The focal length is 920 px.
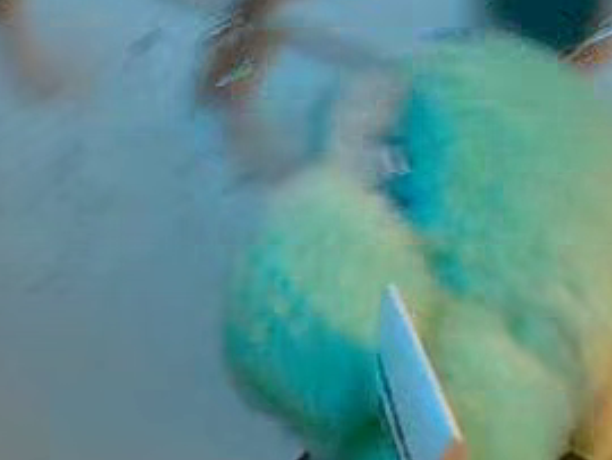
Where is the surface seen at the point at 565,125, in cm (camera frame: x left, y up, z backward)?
(-3.0, 1.2, -10.6)

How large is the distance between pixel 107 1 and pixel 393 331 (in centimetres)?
9.9

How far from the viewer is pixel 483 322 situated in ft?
0.28

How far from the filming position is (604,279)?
9.5 centimetres

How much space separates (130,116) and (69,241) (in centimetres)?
2.5

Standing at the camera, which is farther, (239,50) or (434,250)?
(239,50)

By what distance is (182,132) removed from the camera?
0.524 ft

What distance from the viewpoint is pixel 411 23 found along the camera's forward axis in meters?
0.15

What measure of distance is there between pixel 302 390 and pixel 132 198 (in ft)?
0.28

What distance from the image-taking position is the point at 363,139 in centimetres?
10.7

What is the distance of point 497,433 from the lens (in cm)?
7.7

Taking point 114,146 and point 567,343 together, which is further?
point 114,146

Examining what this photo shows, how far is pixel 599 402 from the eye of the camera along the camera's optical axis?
0.09 meters

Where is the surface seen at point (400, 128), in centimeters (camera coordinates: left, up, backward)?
(-1.1, 1.1, -10.5)

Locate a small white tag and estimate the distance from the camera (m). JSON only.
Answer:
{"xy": [413, 409], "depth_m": 0.072}

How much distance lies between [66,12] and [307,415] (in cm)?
9.9

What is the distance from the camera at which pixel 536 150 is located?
10.1 cm

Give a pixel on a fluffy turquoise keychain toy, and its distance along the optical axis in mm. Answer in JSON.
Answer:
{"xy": [465, 331], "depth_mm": 84}
